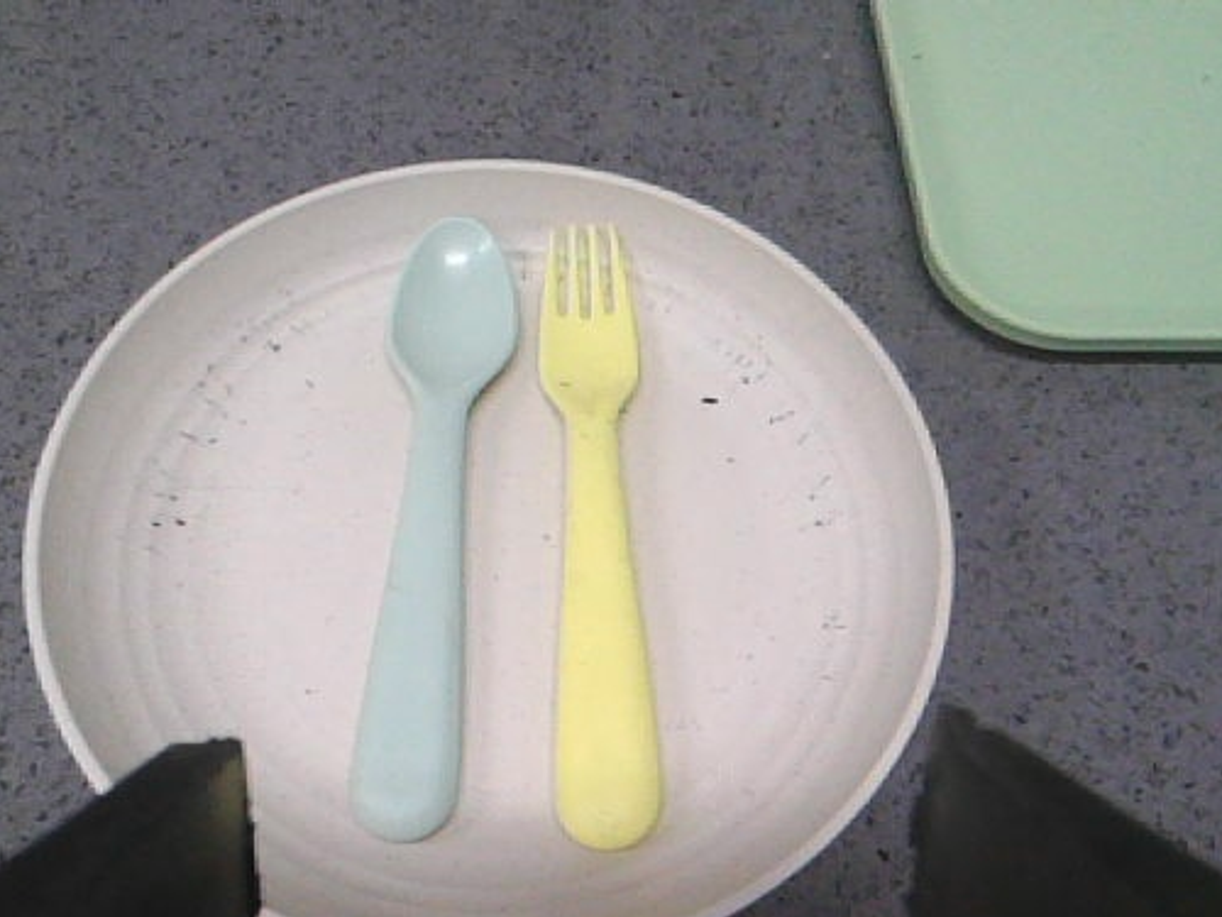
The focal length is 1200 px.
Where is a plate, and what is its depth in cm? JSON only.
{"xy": [189, 514], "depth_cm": 28.0}
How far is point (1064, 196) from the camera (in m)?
0.347
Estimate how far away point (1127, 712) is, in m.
0.274
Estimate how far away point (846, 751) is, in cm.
24.7
